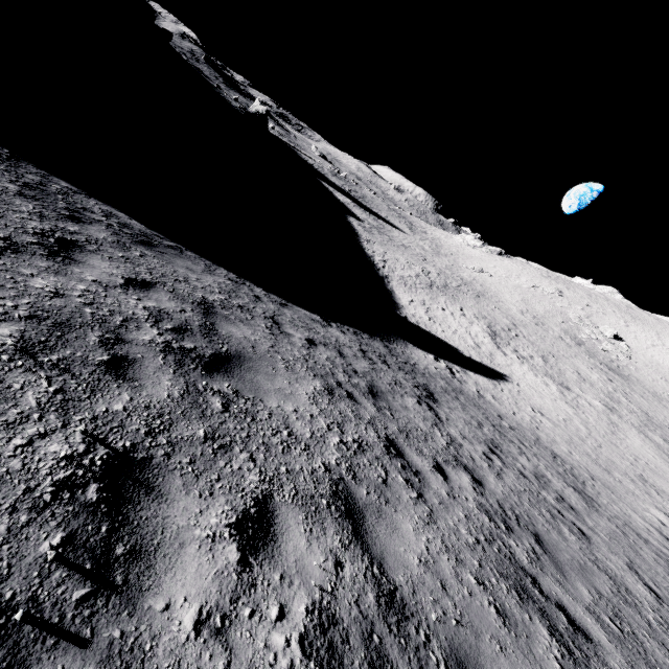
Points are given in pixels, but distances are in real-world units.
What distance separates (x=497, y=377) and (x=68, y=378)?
77.4 feet

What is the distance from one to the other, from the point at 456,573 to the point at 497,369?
75.3ft

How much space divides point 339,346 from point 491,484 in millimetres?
5178

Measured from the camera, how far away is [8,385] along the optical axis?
237 centimetres

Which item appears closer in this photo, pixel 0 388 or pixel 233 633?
pixel 233 633

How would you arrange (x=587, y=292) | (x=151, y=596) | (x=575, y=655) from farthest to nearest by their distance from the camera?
(x=587, y=292) > (x=575, y=655) > (x=151, y=596)

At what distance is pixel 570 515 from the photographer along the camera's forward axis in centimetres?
767

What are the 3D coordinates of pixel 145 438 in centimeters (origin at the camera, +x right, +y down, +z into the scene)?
(-153, 84, 271)

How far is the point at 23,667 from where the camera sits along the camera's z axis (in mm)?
1360

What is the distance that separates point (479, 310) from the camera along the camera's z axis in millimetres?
36438

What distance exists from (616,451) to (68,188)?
84.4 feet

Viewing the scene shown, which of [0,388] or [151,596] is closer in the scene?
[151,596]

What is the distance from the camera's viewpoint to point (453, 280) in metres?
44.7

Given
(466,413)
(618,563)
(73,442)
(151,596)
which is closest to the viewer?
(151,596)

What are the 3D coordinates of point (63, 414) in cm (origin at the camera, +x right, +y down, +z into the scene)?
(-198, 58, 244)

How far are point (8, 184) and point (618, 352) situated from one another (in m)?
59.2

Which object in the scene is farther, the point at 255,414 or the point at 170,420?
the point at 255,414

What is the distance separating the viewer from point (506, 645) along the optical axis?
2.99 meters

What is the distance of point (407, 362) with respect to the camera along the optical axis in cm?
1455

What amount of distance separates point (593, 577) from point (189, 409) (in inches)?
266

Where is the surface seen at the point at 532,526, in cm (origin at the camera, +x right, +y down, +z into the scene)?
(350, 339, 591)

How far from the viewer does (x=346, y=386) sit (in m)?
6.96

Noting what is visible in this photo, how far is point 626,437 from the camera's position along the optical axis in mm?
21375
